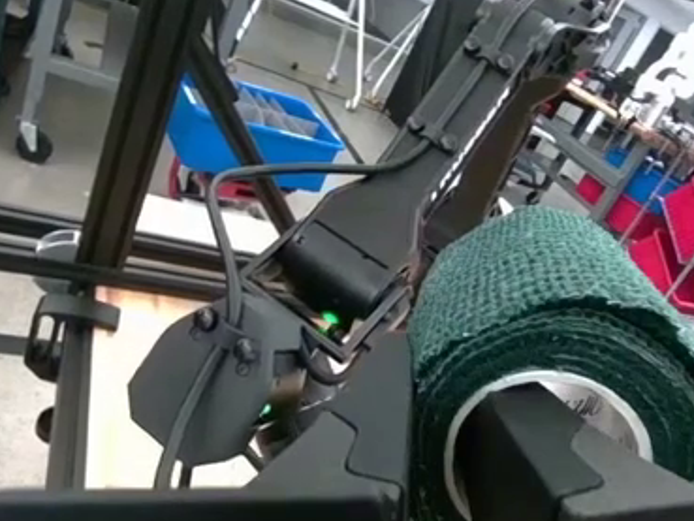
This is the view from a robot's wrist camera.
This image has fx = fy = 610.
### closer to camera: pixel <634, 414> or pixel <59, 356>?
It looks like pixel <634, 414> is nearer.

### Is pixel <527, 473> nearer the camera than pixel <55, 59>, or is it the reverse?
That would be pixel <527, 473>.

### Does pixel <599, 108> or pixel <322, 143> sit farther from the camera?
Pixel <599, 108>.

### For this image, determine the depth of pixel <175, 409>. Measure in inches. A rough figure will do.
I'd estimate 11 inches.

### Please compute the straight-line distance between pixel <634, 414> and pixel <322, 143>. Measure in inches. A rough figure will do.
78 inches

### Estimate the true distance between pixel <55, 59> and pixel <599, 108>. Measure in inches. A rough figure will do.
About 107 inches, straight-line.

